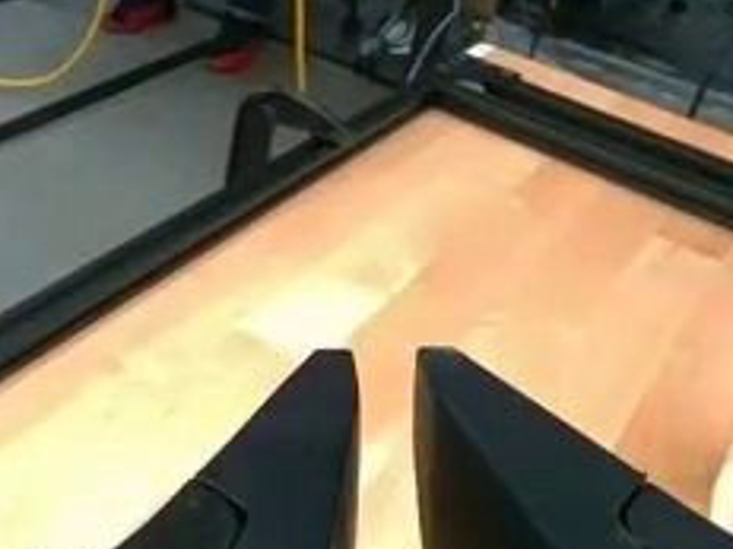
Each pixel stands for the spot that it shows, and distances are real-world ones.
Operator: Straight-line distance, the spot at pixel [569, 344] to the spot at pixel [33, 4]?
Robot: I'd say 300cm.
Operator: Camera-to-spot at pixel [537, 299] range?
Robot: The camera is 63cm from the spot at pixel [537, 299].
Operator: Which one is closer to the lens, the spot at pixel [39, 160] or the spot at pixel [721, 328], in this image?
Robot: That would be the spot at pixel [721, 328].
